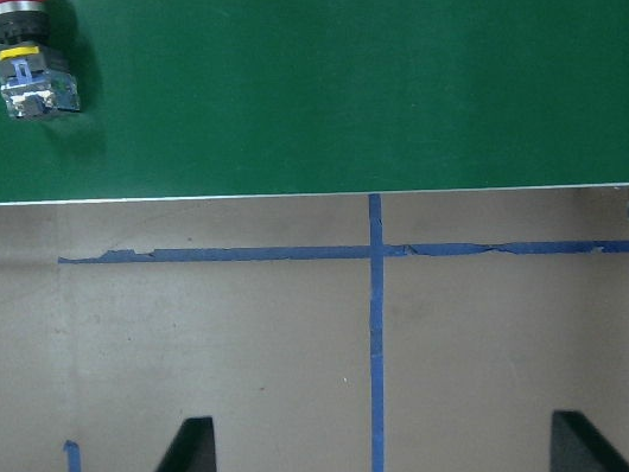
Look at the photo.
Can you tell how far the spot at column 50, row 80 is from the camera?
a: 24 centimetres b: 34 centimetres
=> b
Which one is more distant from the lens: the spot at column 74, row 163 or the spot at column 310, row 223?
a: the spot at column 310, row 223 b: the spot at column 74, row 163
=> a
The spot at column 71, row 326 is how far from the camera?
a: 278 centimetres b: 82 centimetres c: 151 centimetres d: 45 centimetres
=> d
